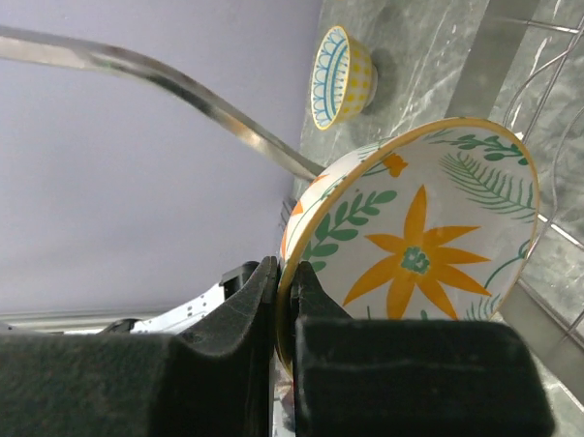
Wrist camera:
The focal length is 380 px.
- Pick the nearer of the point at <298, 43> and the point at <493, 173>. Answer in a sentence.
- The point at <493, 173> is closest.
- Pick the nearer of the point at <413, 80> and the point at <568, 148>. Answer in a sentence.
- The point at <568, 148> is closest.
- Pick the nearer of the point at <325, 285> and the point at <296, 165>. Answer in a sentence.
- The point at <325, 285> is closest.
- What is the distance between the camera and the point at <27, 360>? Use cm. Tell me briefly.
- 3.3 cm.
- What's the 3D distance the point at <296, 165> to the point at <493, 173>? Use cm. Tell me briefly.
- Around 9.4 cm, point to point.
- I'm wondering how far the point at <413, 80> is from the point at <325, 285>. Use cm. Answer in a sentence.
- I get 30.0 cm.
